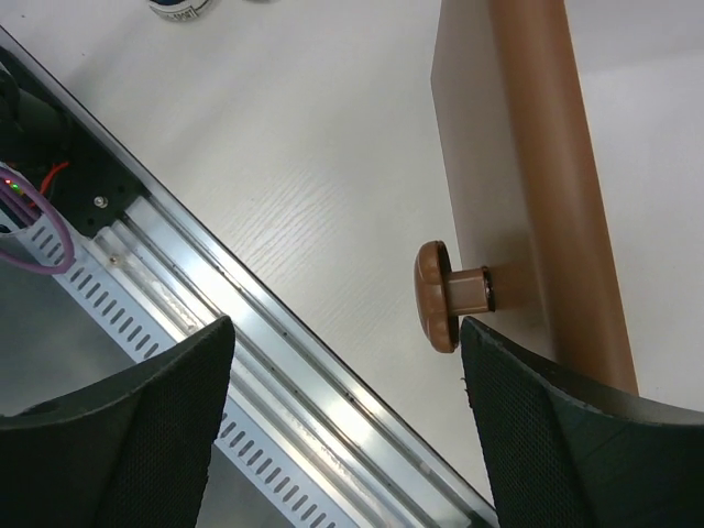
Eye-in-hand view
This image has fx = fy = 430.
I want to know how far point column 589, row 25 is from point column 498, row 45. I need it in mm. 319
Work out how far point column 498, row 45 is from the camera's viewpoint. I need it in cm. 13.3
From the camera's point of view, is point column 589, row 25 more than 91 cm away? No
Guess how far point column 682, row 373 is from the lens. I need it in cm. 35.2
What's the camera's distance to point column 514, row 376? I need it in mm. 97
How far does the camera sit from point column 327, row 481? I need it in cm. 36.6
